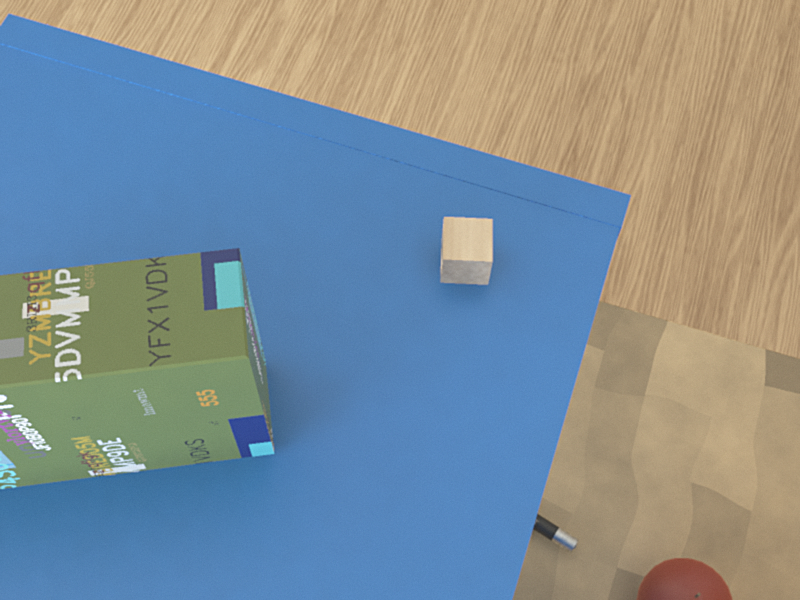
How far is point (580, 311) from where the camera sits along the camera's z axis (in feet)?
1.382

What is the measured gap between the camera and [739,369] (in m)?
1.067

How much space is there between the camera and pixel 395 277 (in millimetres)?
427

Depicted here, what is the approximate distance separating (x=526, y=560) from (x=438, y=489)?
62.2 centimetres

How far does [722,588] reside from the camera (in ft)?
2.965

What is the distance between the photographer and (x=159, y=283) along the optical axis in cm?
32.5

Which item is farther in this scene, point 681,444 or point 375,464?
point 681,444

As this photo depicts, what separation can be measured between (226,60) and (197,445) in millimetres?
1730

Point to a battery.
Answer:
[555, 533]

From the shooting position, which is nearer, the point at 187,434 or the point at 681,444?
the point at 187,434

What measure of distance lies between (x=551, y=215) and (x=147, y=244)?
0.164 metres

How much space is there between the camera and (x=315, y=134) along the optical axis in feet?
1.497

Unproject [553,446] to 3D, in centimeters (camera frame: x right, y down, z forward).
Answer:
(5.6, 5.4, 39.6)

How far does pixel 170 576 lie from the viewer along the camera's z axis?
372mm

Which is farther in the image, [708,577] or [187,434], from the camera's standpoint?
[708,577]

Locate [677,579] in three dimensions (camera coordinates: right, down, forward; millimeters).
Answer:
(233, 234, 902)

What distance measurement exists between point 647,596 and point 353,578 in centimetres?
60.4

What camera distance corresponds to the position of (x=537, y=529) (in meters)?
0.980
